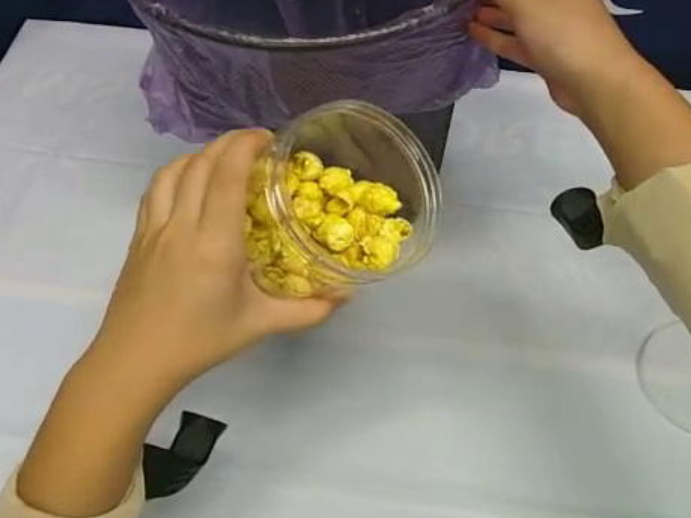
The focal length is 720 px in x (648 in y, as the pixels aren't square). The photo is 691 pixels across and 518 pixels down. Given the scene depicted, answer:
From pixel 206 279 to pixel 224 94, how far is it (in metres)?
0.15

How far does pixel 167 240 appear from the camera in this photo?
0.33 m

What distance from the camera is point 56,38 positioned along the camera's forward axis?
0.76m

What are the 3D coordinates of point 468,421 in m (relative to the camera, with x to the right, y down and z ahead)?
(0.086, 0.124, 0.516)

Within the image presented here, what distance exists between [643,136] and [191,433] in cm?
29.1

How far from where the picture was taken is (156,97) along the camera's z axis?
50.4 centimetres

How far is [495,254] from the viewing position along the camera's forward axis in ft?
1.94

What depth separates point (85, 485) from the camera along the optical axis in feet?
1.10

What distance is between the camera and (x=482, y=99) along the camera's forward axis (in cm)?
68.9

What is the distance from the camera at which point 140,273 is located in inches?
13.24

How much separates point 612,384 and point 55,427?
0.37 m

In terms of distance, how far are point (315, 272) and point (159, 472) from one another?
0.14m

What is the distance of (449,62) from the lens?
17.11 inches

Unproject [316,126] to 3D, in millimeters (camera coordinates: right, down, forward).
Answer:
(-17, -86, 415)

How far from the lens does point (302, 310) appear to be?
0.36m

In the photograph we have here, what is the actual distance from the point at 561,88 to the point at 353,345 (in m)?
0.28

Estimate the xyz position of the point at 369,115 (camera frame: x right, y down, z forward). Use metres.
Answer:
(0.012, -0.080, 0.352)
